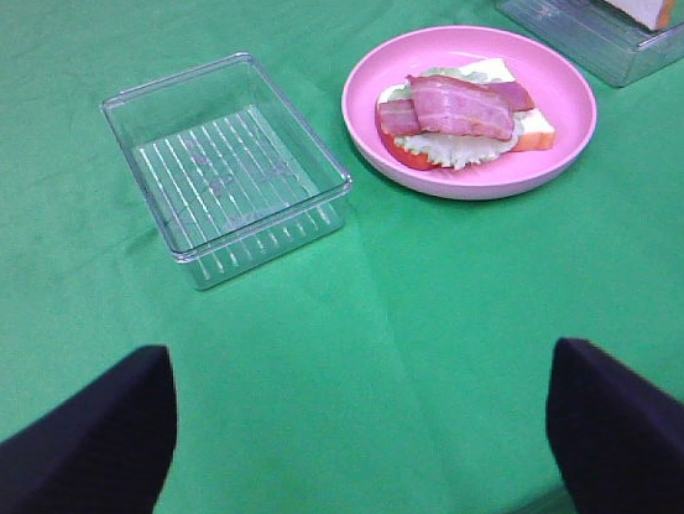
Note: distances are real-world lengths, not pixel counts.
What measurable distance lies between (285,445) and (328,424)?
0.028 meters

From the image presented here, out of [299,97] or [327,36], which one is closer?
[299,97]

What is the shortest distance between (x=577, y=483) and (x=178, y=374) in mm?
324

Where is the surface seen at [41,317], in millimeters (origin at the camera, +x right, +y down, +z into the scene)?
(-205, 41, 430)

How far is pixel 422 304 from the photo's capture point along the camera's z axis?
0.420 meters

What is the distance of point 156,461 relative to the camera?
0.370ft

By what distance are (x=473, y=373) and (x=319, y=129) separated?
0.259 m

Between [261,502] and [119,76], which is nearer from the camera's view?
[261,502]

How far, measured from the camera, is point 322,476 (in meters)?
0.354

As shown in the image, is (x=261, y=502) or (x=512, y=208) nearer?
(x=261, y=502)

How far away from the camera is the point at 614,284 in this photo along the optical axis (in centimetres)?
42.3

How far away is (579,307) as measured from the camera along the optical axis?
0.412m

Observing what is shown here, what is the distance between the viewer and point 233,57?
52.7cm

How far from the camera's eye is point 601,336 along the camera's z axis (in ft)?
1.308

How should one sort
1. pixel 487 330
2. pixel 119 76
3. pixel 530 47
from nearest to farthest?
1. pixel 487 330
2. pixel 530 47
3. pixel 119 76

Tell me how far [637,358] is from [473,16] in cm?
40.5

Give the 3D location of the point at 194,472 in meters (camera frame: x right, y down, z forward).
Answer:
(-0.084, 0.122, 0.360)

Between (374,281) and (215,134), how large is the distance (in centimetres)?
21.0

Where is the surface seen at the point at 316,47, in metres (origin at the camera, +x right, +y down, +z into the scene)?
(-0.026, -0.213, 0.613)

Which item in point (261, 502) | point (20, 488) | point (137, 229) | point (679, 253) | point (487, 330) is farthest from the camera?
point (137, 229)

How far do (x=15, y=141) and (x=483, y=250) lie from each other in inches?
16.28

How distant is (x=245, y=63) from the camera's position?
528 millimetres

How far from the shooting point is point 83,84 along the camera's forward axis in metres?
0.591
